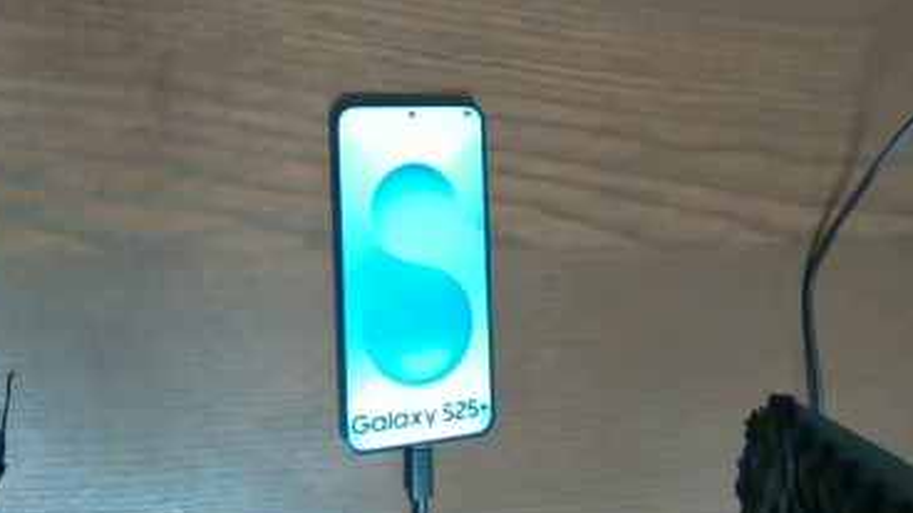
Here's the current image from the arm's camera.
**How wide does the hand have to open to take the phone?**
roughly 7.5 cm

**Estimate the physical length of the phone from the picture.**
roughly 16.0 cm

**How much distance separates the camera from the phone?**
roughly 37.2 cm

